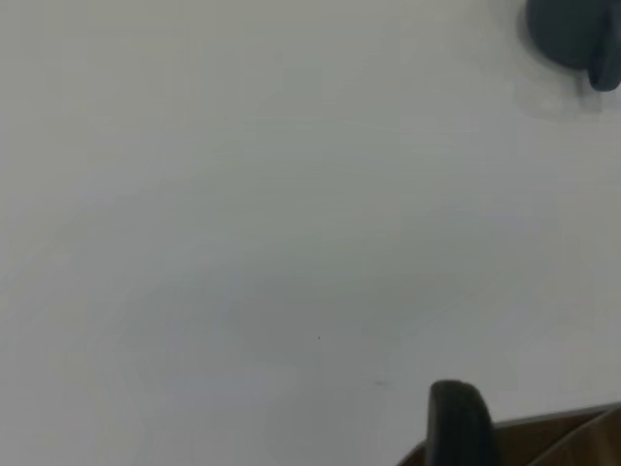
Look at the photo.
I'm trying to figure out if point (464,276) or point (18,91) is closer to the camera. Which?
(1) point (18,91)
(2) point (464,276)
(2)
What's the range from the camera to point (270,139)?
(1) 27.9 cm
(2) 55.3 cm
(3) 39.3 cm
(4) 78.0 cm
(2)
Give me the direct distance from point (26,308) to point (339,207).
(1) 12.0 cm
(2) 21.8 cm
(2)
is the camera less than 100 cm away from point (339,207)
(1) No
(2) Yes
(2)
distance camera point (26,308)
(1) 49.6 cm
(2) 34.7 cm
(1)
If you stretched a string from point (466,204) straight to point (464,276), how long would it be?
(1) 5.6 cm
(2) 10.4 cm
(1)
From the viewpoint of this shot, is point (466,204) under 23 cm away?
(1) No
(2) Yes
(1)
